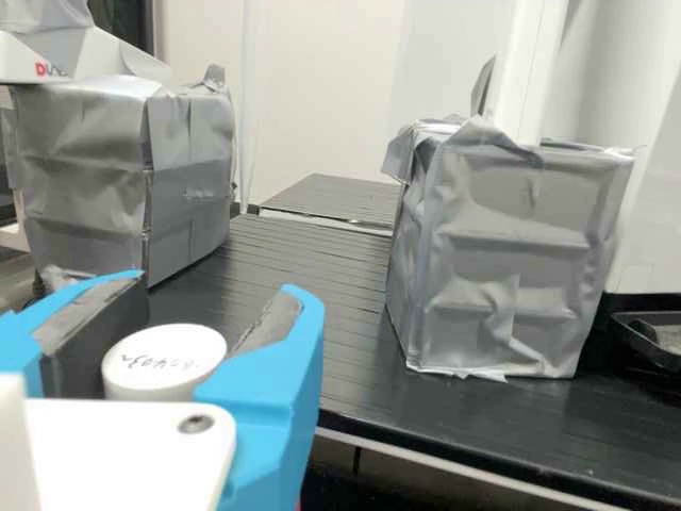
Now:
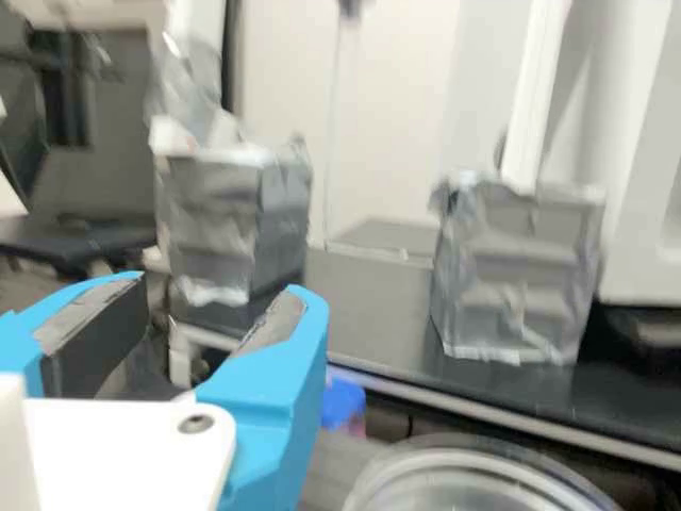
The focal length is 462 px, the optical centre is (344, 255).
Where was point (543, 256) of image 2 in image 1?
[543, 241]
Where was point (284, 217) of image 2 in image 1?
[192, 181]
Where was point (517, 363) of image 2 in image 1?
[501, 378]
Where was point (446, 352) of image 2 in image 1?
[409, 367]
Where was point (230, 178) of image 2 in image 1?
[101, 122]
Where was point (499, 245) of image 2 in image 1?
[486, 227]
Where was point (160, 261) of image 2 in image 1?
[19, 239]
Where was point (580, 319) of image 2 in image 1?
[584, 325]
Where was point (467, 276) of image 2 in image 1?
[441, 269]
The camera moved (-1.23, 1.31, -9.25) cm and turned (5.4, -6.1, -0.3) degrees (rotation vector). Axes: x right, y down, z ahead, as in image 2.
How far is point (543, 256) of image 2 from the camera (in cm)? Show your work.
In image 1: (543, 241)
Lens distortion: small
With the camera's turn undone = (543, 241) rotated by (-5.4, 6.1, 0.3) degrees = (605, 286)
Disparity in x = 605 − 543 = 62 px
Pixels from centre = 605 − 344 = 261 px
Depth = (focal length × move right − pixels from centre × move ahead) / disparity = (462 × (-1.23) − 261 × (-9.25)) / 62 = (-568.26 − (-2414.25)) / 62 = 1845.99 / 62 = 29.8 cm
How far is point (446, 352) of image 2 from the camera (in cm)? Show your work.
In image 1: (409, 367)
Lens distortion: small
With the camera's turn undone = (409, 367) rotated by (-5.4, 6.1, 0.3) degrees = (462, 418)
Disparity in y = 418 − 352 = 66 px
Pixels from centre = 418 − 255 = 163 px
Depth = (focal length × move down − pixels from centre × move ahead) / disparity = (462 × 1.31 − 163 × (-9.25)) / 66 = (605.22 − (-1507.75)) / 66 = 2112.97 / 66 = 32.0 cm
